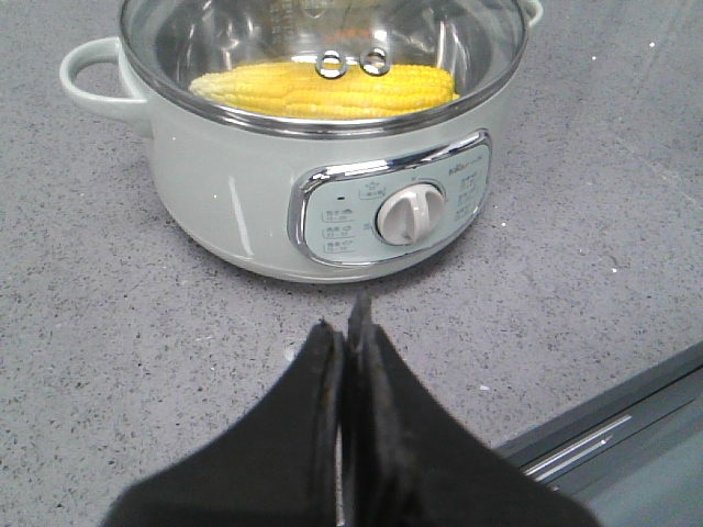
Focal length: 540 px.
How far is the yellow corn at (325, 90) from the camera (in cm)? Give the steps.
Physical size: about 17.8 cm
Endpoints: (190, 87), (455, 94)
Size in pixels = sqrt((455 - 190)^2 + (94 - 87)^2) = 265 px
Depth = focal length * physical size / size in pixels = 540 * 17.8 / 265 = 36.3 cm
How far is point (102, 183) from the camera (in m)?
0.41
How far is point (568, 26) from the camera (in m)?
0.60
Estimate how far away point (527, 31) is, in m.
0.31
